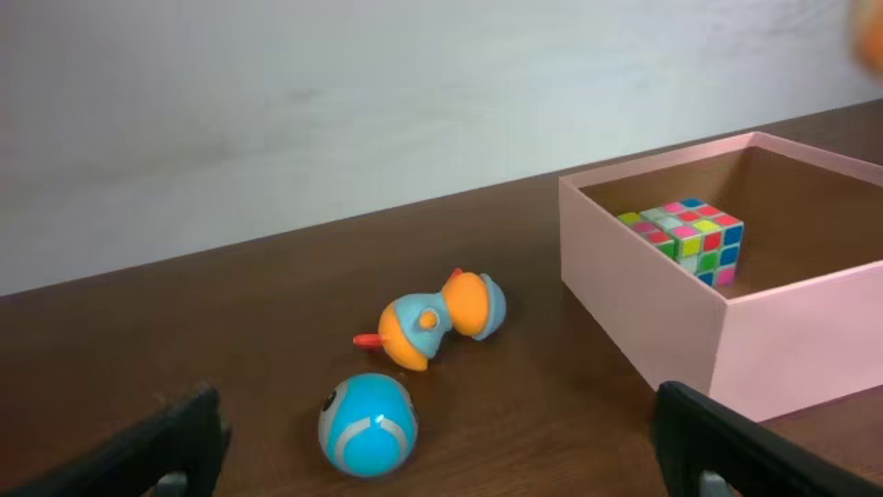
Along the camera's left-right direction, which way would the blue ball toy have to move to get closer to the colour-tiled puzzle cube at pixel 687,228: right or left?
right
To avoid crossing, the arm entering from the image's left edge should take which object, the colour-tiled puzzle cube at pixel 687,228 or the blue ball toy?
the blue ball toy
